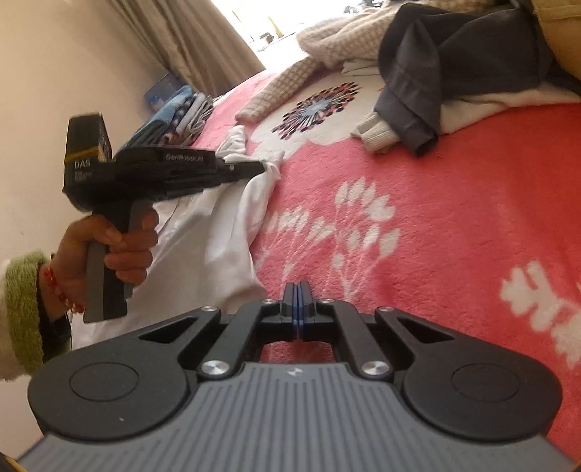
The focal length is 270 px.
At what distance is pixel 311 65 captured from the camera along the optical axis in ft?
1.344

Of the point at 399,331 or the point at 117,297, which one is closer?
the point at 399,331

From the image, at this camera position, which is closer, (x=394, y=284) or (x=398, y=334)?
(x=398, y=334)

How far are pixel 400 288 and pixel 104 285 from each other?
22.1cm

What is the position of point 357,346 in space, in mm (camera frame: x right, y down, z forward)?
(18, 30, 68)

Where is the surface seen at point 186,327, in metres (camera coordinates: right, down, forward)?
(-0.034, 0.030, 0.081)

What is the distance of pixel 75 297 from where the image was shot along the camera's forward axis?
19.3cm

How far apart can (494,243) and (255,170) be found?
220mm

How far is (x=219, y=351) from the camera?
2.59 inches

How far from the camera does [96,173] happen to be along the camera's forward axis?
169 mm

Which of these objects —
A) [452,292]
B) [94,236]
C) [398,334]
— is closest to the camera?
[398,334]

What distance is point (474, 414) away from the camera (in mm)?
38

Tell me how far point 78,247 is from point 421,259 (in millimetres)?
265

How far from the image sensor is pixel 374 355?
64 mm

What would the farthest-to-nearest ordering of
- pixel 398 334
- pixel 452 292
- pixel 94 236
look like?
pixel 94 236 > pixel 452 292 > pixel 398 334

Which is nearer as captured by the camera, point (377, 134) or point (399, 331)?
point (399, 331)

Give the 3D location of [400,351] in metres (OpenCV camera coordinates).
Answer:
(0.031, 0.033, 0.068)

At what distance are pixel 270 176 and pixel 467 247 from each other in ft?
0.602

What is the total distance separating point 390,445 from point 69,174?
0.819 feet

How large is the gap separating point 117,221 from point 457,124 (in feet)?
0.974

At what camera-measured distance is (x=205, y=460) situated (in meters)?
0.033

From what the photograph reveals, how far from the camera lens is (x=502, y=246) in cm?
12.0

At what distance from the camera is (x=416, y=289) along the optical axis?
13.7cm
